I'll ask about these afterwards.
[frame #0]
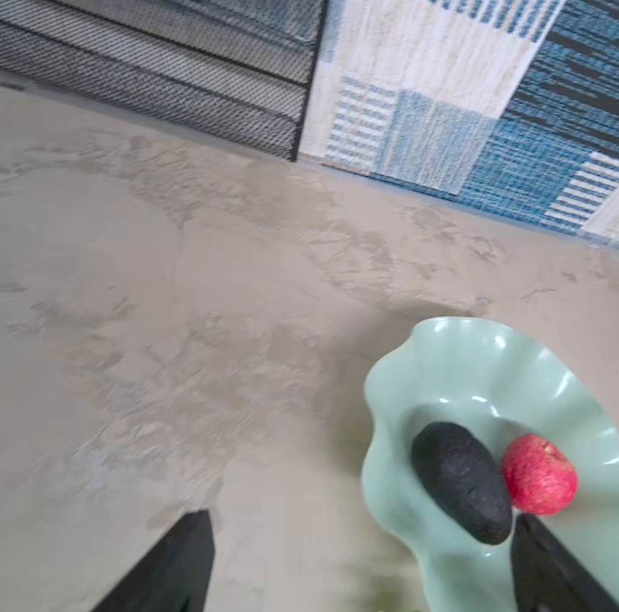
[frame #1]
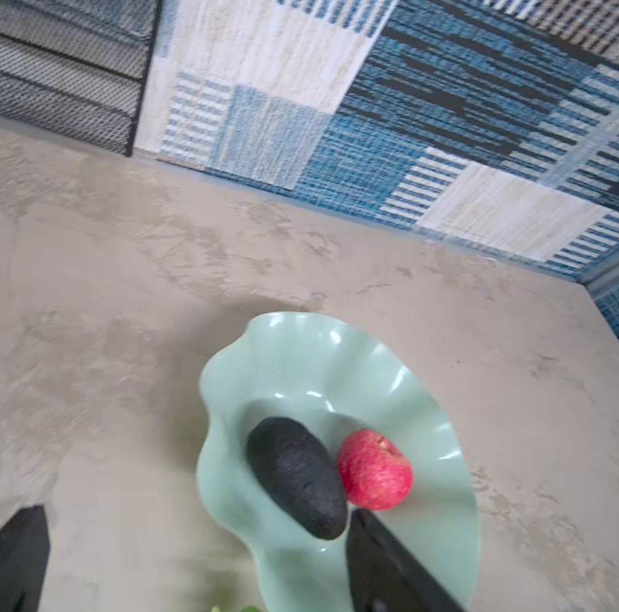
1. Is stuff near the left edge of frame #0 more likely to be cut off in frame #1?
Yes
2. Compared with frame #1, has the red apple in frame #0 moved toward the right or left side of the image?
Right
